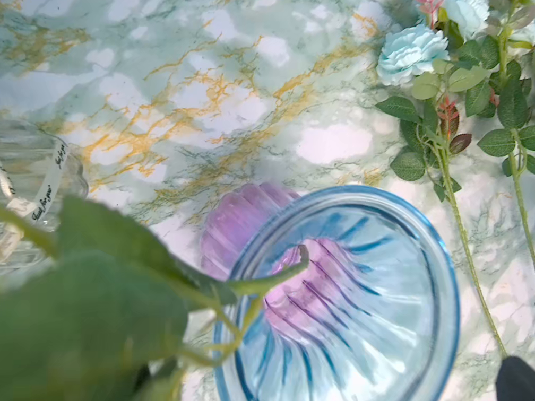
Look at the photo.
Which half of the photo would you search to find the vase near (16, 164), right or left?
Left.
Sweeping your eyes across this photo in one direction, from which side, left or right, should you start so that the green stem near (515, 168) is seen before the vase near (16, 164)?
Right.
